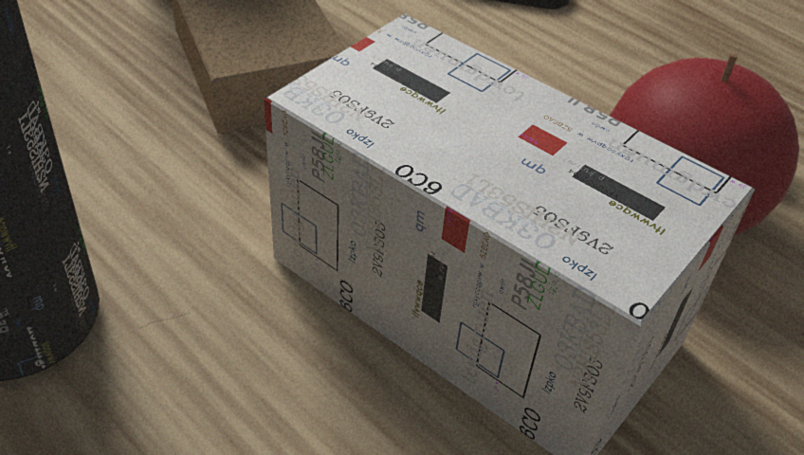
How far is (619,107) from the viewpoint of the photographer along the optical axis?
322 mm

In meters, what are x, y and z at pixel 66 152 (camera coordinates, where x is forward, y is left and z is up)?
(0.353, 0.132, 0.030)

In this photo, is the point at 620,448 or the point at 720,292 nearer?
the point at 620,448

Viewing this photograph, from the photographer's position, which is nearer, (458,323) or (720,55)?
(458,323)

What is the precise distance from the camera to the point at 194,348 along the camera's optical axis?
0.952 ft

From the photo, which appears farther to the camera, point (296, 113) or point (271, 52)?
point (271, 52)

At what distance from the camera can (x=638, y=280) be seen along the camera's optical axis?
0.225 meters

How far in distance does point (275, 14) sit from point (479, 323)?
0.186 meters

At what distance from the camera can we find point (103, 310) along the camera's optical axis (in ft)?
0.981

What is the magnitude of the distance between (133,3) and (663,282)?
1.012 feet

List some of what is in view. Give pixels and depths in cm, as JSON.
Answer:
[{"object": "box", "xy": [250, 51], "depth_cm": 36.1}]

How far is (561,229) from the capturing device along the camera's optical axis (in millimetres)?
236

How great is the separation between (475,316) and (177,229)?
12.7 centimetres

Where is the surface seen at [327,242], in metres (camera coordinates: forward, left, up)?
(0.289, 0.024, -0.005)

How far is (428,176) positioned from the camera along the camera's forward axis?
0.248 m

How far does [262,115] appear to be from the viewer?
367 mm

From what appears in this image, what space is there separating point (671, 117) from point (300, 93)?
0.125m

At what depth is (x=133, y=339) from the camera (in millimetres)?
291
